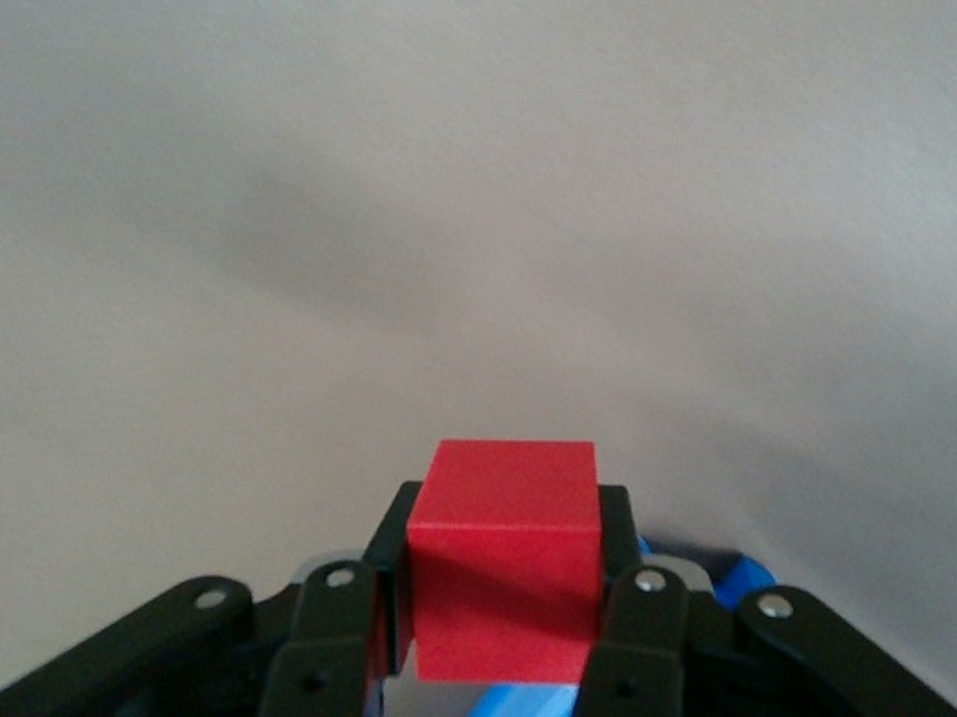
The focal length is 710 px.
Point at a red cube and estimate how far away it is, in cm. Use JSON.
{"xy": [504, 521], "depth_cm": 12.3}
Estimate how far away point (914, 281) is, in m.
0.280
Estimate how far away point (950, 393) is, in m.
0.289
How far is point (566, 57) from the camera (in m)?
0.270
